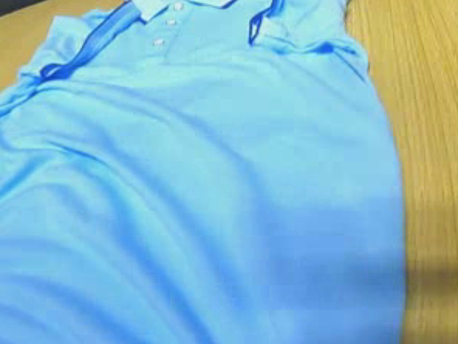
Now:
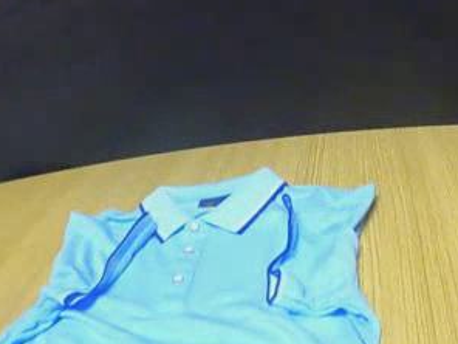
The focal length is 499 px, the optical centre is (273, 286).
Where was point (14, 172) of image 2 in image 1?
[0, 10]
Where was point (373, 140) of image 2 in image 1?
out of view
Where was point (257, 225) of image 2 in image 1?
[242, 0]
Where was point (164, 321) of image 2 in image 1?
[142, 73]
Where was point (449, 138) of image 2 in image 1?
out of view
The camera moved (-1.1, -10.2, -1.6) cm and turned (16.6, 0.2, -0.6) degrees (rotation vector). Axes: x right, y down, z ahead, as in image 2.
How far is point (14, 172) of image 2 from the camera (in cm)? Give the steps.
Same point in image 1: (0, 10)
Lens distortion: too large to triangulate
Depth ≈ 76.9 cm
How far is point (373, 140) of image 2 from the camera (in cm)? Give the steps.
Same point in image 1: out of view, so can't triangulate
Depth ≈ 60.3 cm
